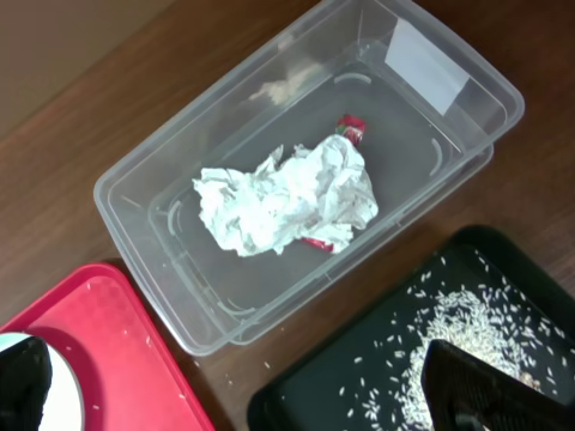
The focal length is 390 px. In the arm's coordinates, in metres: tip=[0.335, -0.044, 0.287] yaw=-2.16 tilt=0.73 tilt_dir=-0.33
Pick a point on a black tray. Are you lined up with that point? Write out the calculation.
Black tray: pixel (359, 371)
Where the gripper would land if lowered vertically: (305, 331)
Offset right in the picture ≈ 0.049 m
Offset up in the picture ≈ -0.036 m
Picture right, in the arm's axes = (cos(yaw), sin(yaw)) = (cos(-2.16), sin(-2.16)) = (-0.556, -0.831)
Picture up, in the arm's axes = (-sin(yaw), cos(yaw)) = (0.831, -0.556)
Move = offset right × picture right + offset up × picture up = 0.049 × (-0.556, -0.831) + (-0.036) × (0.831, -0.556) = (-0.057, -0.021) m
Goal = tip + move = (0.335, -0.044) + (-0.057, -0.021) = (0.278, -0.065) m
Length of the move = √((-0.057)² + (-0.021)²) = 0.061 m
Lined up (within 0.02 m)? 0.061 ≥ 0.02, so no
